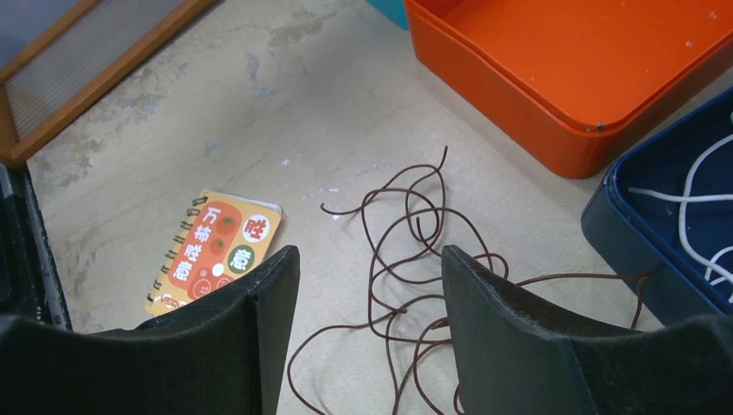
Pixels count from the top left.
the depth move for the blue bin at column 629, row 220 to reach the orange tray at column 576, row 69, relative to the camera, is farther
Compared with the jaws, the orange tray at column 576, row 69 is further to the right in the image.
to get centred horizontally in the frame, the blue bin at column 629, row 220 needs to go left.
The vertical direction in the picture that takes the orange tray at column 576, row 69 to the blue bin at column 629, row 220 is down.
